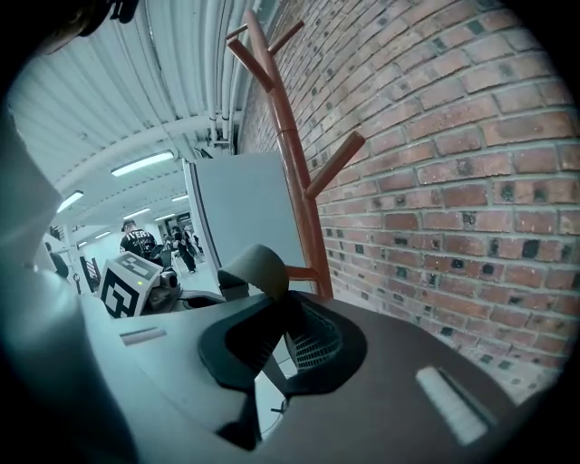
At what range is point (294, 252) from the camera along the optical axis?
84.6 centimetres

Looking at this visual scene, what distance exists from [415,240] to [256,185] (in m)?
0.738

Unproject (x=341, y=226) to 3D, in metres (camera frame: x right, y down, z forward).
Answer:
(0.229, -0.012, 0.588)

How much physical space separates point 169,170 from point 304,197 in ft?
14.090

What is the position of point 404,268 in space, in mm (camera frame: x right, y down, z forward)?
(372, 130, 356)

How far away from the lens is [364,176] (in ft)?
1.342

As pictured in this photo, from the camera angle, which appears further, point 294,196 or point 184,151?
point 184,151

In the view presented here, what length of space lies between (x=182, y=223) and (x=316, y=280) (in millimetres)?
5353

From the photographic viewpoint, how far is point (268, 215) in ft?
2.498

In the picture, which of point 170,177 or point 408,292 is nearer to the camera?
point 408,292

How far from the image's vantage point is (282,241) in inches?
31.64

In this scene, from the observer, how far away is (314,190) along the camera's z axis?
0.534 feet

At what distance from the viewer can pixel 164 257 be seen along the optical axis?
7.371 feet

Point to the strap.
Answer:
(256,265)

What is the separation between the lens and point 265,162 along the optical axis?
740 millimetres

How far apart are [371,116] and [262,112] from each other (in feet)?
3.463

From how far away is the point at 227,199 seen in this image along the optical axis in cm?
66.3

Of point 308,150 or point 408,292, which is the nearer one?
point 408,292
